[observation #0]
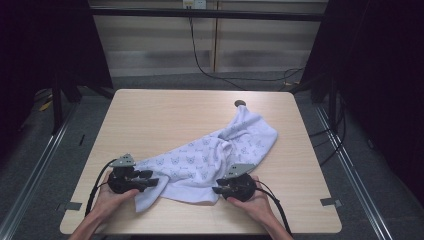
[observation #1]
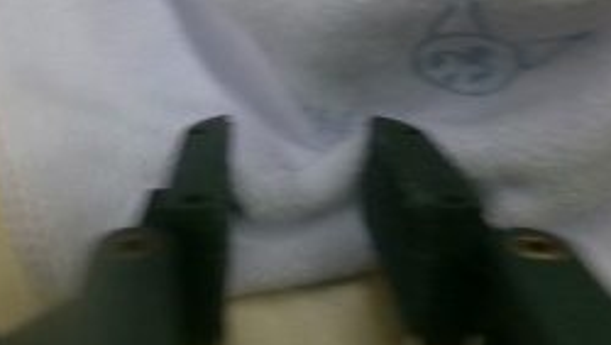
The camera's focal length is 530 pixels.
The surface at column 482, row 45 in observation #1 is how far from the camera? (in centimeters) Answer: 10.3 centimetres.
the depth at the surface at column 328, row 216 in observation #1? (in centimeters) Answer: 10.2 centimetres.
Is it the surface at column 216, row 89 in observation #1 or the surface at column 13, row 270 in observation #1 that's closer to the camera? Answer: The surface at column 13, row 270 in observation #1.
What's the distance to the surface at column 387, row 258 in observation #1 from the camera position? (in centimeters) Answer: 8.9 centimetres.
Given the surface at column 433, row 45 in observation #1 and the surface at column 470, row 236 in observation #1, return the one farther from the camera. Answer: The surface at column 433, row 45 in observation #1.
